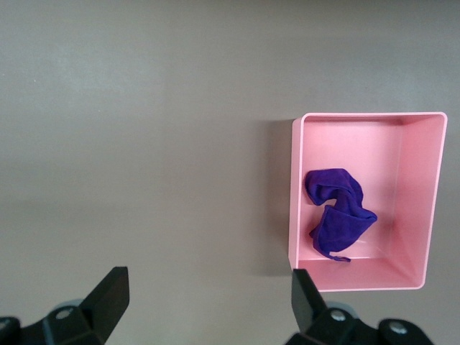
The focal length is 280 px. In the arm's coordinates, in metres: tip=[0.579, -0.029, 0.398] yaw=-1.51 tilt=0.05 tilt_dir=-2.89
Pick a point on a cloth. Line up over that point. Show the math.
Cloth: at (343, 222)
Where the gripper would land: (222, 170)
Gap right in the picture ≈ 0.231 m
Gap up in the picture ≈ -0.096 m
Picture right, in the arm's axes = (cos(yaw), sin(yaw)) = (cos(-1.51), sin(-1.51)) = (0.061, -0.998)
Picture up, in the arm's axes = (-sin(yaw), cos(yaw)) = (0.998, 0.061)
Move = gap right × picture right + gap up × picture up = 0.231 × (0.061, -0.998) + (-0.096) × (0.998, 0.061) = (-0.082, -0.236) m
Goal = tip + move = (0.579, -0.029) + (-0.082, -0.236) = (0.497, -0.265) m
Distance to move = √((-0.082)² + (-0.236)²) = 0.250 m
Lined up already (within 0.02 m)? 0.250 ≥ 0.02, so no
